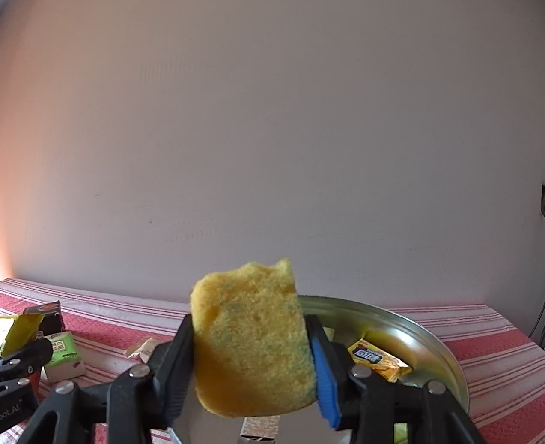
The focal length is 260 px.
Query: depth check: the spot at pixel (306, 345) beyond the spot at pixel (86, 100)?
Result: no
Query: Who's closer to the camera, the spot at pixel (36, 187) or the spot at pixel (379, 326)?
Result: the spot at pixel (379, 326)
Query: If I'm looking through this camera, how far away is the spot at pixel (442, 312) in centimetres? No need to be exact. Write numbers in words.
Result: thirty-nine centimetres
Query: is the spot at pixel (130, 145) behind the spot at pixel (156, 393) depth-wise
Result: yes
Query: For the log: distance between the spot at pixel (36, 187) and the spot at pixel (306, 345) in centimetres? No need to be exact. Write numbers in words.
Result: sixty-three centimetres
